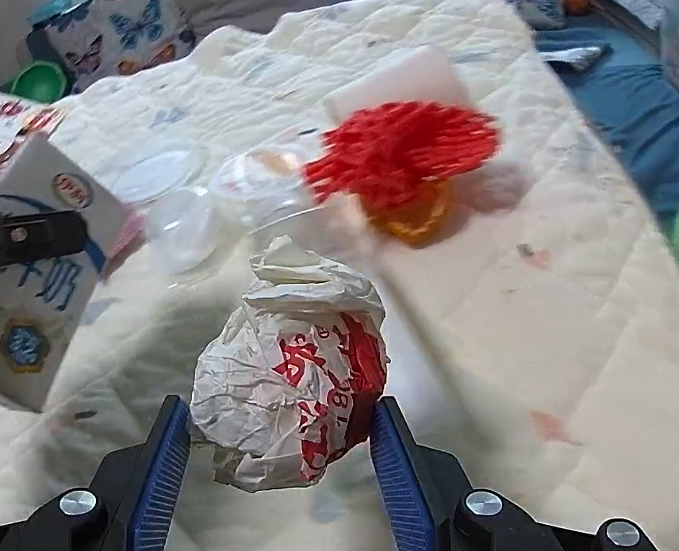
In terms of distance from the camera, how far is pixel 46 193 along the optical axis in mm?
175

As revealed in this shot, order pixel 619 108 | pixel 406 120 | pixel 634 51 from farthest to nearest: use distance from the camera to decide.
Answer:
pixel 634 51
pixel 619 108
pixel 406 120

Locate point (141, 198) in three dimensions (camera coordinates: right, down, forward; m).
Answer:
(-0.161, -0.064, 0.375)

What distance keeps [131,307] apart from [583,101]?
958mm

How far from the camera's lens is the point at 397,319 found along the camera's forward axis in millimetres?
241

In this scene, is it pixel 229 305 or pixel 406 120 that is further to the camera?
pixel 229 305

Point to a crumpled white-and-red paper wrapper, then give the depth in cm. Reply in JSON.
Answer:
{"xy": [296, 384], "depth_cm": 10.3}

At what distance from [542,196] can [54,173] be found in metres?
0.26

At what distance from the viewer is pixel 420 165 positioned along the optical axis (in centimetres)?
25.4

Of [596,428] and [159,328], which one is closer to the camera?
[596,428]

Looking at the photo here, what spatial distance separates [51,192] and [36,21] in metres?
2.08

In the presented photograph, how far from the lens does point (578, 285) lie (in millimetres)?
229

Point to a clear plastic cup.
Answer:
(268, 186)

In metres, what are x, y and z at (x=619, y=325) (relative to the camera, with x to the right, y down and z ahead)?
(0.137, 0.023, 0.209)

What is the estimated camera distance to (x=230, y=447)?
0.334 ft

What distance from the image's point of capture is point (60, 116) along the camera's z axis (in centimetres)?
60.0

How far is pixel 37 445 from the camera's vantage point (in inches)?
8.90

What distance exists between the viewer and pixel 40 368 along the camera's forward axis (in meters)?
0.16

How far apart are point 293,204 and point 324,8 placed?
42.4 cm
